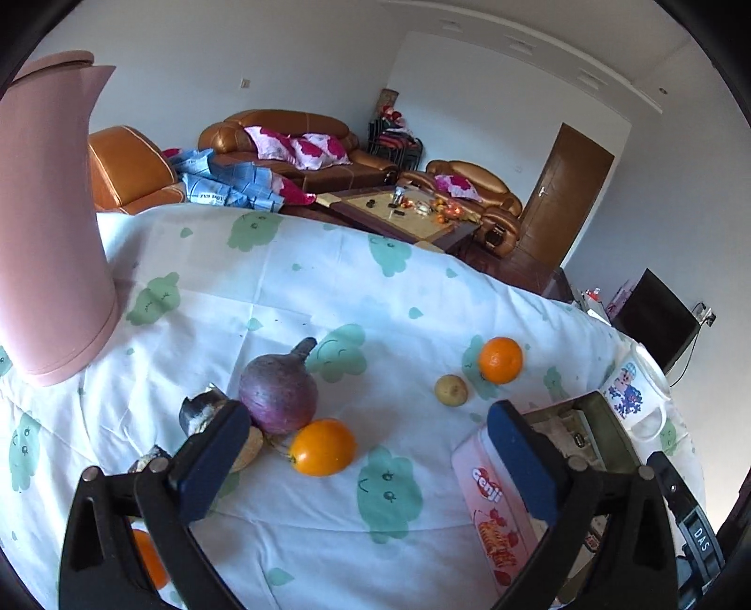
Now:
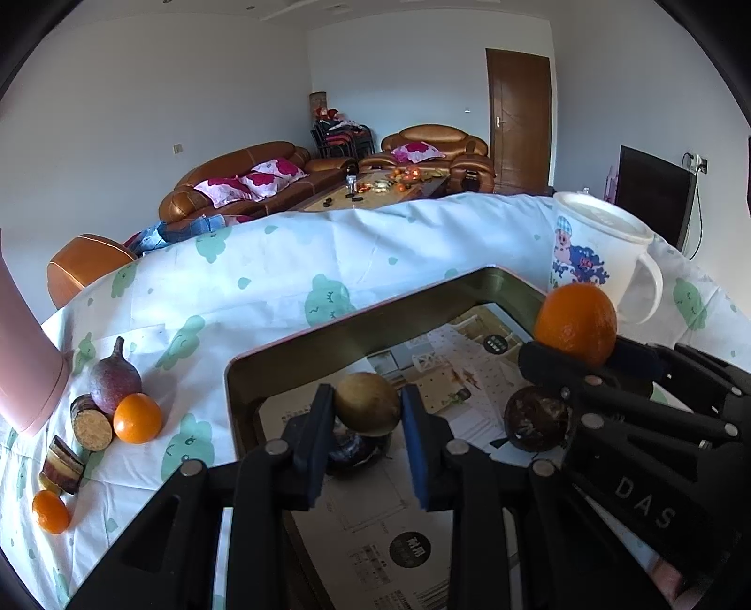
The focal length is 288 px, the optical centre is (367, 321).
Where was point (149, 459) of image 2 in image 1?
[335, 494]
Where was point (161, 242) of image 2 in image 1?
[205, 172]
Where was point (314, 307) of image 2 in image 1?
[468, 362]
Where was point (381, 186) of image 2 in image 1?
[423, 209]
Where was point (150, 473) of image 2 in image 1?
[342, 512]
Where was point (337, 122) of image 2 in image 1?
[397, 126]
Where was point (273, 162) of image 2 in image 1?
[326, 137]
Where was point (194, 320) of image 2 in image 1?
[353, 329]
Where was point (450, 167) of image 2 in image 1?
[482, 214]
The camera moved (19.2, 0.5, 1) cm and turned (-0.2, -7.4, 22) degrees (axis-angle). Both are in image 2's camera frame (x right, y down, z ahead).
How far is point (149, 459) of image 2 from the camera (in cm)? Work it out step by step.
In image 1: (335, 494)
Lens distortion: too large to triangulate
Depth ~ 14.0 cm
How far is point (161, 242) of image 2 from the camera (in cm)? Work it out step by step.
In image 1: (205, 172)
Lens distortion: too large to triangulate
Depth ~ 99.2 cm
